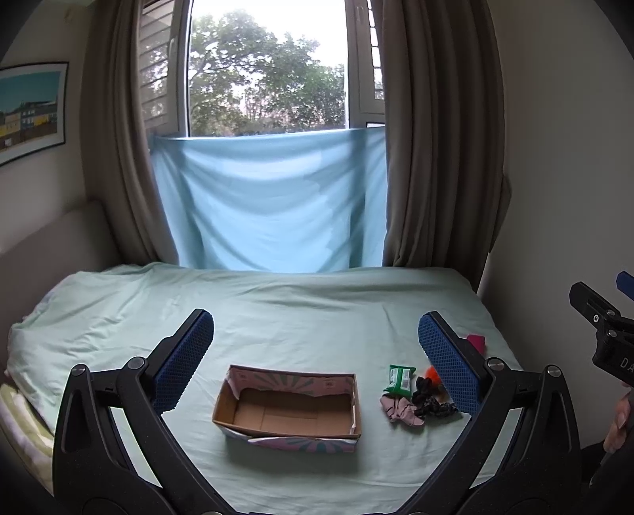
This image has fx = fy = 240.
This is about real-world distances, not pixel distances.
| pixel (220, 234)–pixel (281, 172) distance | 44cm |
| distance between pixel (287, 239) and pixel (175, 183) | 65cm |
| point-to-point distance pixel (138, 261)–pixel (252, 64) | 116cm |
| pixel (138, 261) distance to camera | 107cm |
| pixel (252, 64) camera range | 85cm |
